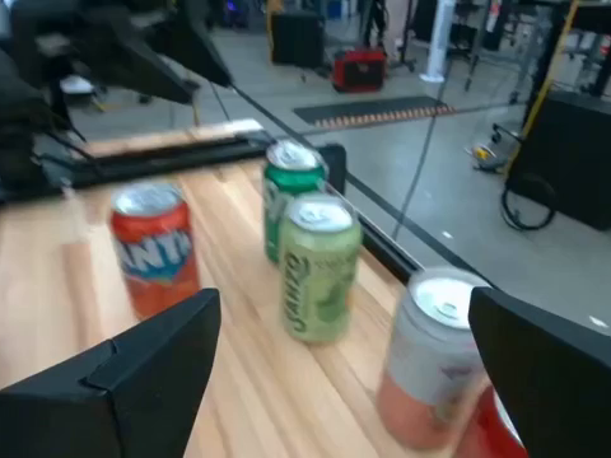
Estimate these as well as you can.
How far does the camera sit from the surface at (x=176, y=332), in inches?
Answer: Roughly 3.1 inches
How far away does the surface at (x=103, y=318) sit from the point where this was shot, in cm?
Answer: Roughly 39.0 centimetres
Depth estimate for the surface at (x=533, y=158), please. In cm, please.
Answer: Roughly 210.0 centimetres
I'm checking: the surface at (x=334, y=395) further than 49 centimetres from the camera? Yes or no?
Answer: No
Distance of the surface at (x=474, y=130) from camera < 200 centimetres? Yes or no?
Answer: No
